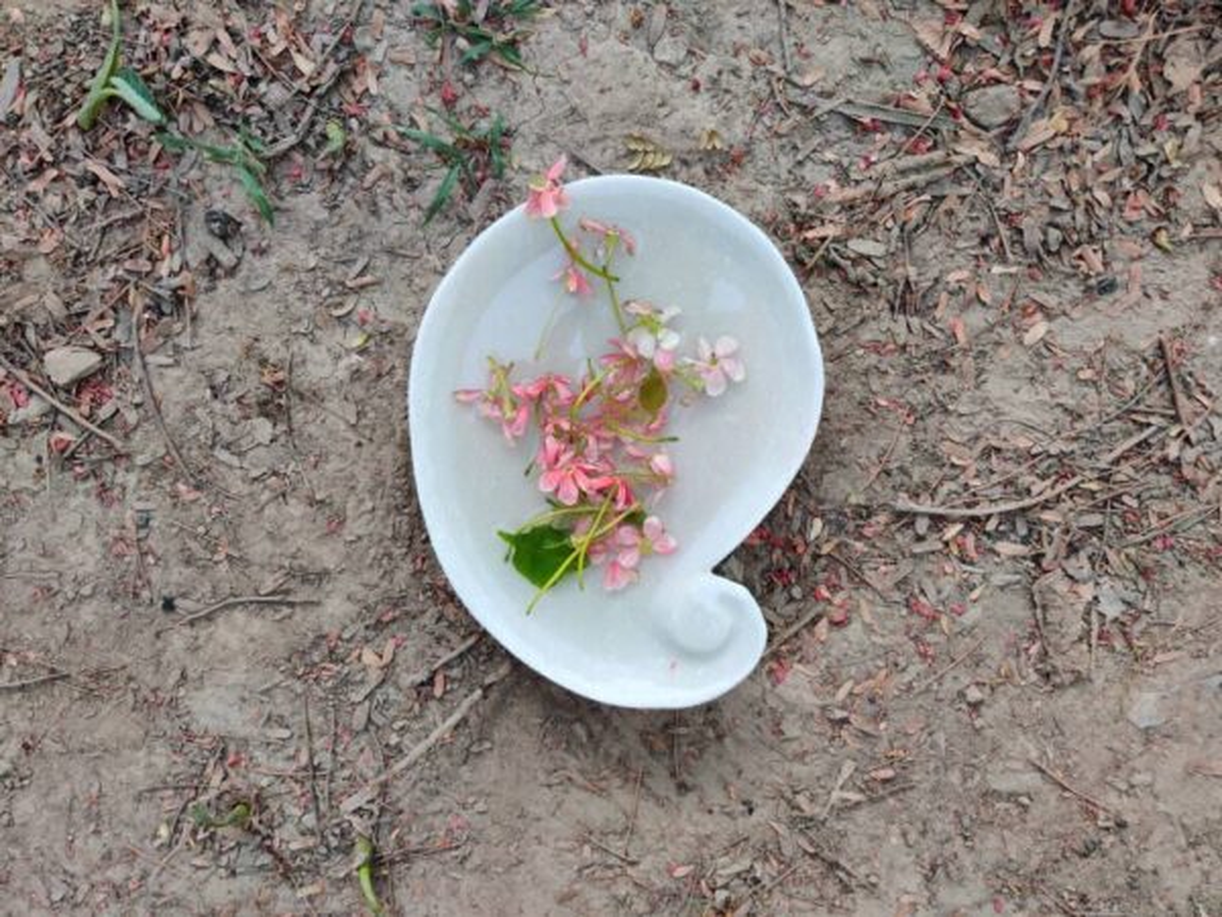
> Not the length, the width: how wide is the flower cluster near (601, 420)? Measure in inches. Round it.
5 inches.
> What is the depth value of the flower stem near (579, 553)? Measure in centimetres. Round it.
78 centimetres.
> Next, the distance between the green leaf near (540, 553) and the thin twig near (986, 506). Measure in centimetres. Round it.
20 centimetres.
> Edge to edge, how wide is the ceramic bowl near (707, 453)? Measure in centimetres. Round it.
17 centimetres.
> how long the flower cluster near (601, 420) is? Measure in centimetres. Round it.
18 centimetres.
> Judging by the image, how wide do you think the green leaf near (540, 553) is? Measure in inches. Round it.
1 inch.
